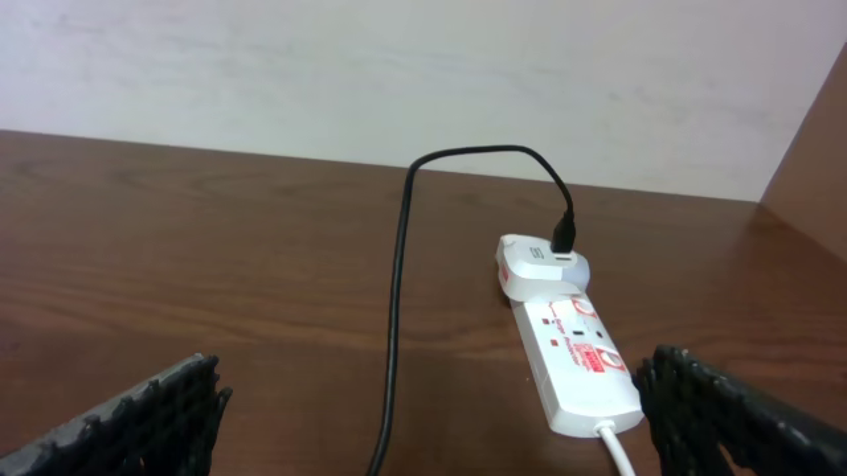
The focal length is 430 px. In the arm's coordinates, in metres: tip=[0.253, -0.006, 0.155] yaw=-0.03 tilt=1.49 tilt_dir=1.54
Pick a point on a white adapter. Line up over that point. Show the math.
White adapter: pixel (541, 259)
Spot straight below the gripper: below the picture
Offset right in the picture ≈ 0.103 m
Offset up in the picture ≈ 0.222 m
Picture right, in the arm's axes = (cos(yaw), sin(yaw)) = (cos(-0.03), sin(-0.03)) = (1.000, -0.030)
Picture up, in the arm's axes = (-sin(yaw), cos(yaw)) = (0.030, 1.000)
Move = offset right · picture right + offset up · picture up = 0.103 · (1.000, -0.030) + 0.222 · (0.030, 1.000) = (0.110, 0.219) m
Goal = tip + move = (0.253, -0.006) + (0.110, 0.219) = (0.363, 0.213) m
Length of the move = √(0.110² + 0.219²) = 0.245 m
Lined up to begin with (within 0.02 m)? 0.245 ≥ 0.02, so no
